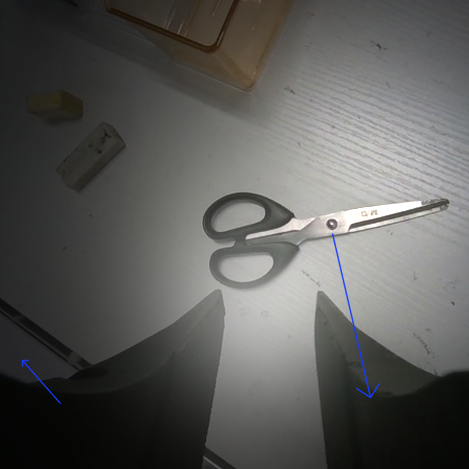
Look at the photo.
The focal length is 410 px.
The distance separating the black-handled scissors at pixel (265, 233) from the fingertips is 126 mm.
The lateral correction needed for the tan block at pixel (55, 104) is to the left.
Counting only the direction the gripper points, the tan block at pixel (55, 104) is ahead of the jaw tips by 188 mm.
